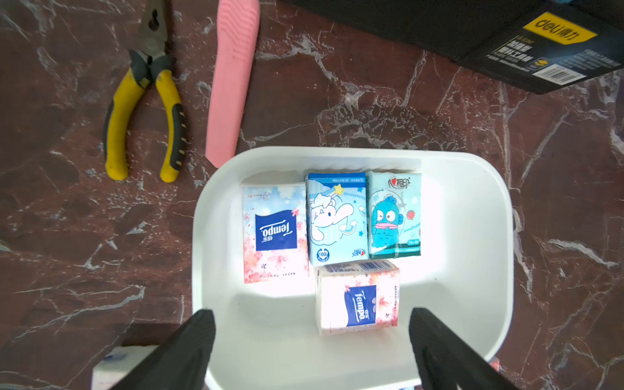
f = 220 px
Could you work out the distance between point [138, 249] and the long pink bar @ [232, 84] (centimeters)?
15 centimeters.
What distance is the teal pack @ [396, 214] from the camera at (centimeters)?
20 centimeters.
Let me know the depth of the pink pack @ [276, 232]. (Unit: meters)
0.18 meters.
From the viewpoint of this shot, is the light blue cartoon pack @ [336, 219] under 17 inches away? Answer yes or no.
Yes.
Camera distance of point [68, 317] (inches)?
7 inches.
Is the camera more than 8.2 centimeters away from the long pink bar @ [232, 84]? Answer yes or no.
Yes.
